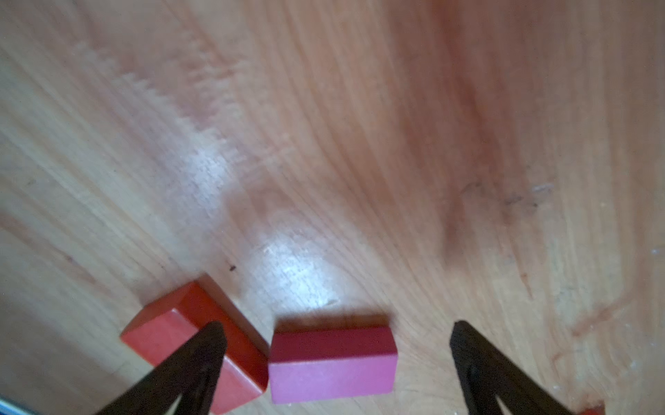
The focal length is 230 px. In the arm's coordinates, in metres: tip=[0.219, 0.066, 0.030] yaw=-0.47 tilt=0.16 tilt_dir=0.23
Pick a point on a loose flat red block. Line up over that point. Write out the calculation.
Loose flat red block: at (169, 334)
Going straight down, the gripper lands at: (331, 299)
Offset right in the picture ≈ -0.066 m
Offset up in the picture ≈ 0.001 m
Picture right, in the arm's axes = (cos(yaw), sin(yaw)) = (cos(-0.47), sin(-0.47)) = (0.892, -0.453)
Picture up, in the arm's axes = (-sin(yaw), cos(yaw)) = (0.453, 0.892)
Move = offset right · picture right + offset up · picture up = -0.066 · (0.892, -0.453) + 0.001 · (0.453, 0.892) = (-0.058, 0.031) m
Goal = tip + move = (0.219, 0.066) + (-0.058, 0.031) = (0.161, 0.097) m
Distance to move = √((-0.058)² + 0.031²) = 0.066 m
Already lined up (within 0.02 m)? 0.066 ≥ 0.02, so no
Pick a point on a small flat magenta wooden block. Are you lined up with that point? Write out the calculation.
Small flat magenta wooden block: at (333, 362)
Going straight down, the gripper lands at: (331, 299)
Offset right in the picture ≈ -0.001 m
Offset up in the picture ≈ -0.023 m
Picture right, in the arm's axes = (cos(yaw), sin(yaw)) = (cos(-0.47), sin(-0.47)) = (0.892, -0.453)
Picture up, in the arm's axes = (-sin(yaw), cos(yaw)) = (0.453, 0.892)
Move = offset right · picture right + offset up · picture up = -0.001 · (0.892, -0.453) + (-0.023) · (0.453, 0.892) = (-0.011, -0.020) m
Goal = tip + move = (0.219, 0.066) + (-0.011, -0.020) = (0.208, 0.046) m
Distance to move = √((-0.011)² + (-0.020)²) = 0.023 m
Lined up (within 0.02 m)? 0.023 ≥ 0.02, so no
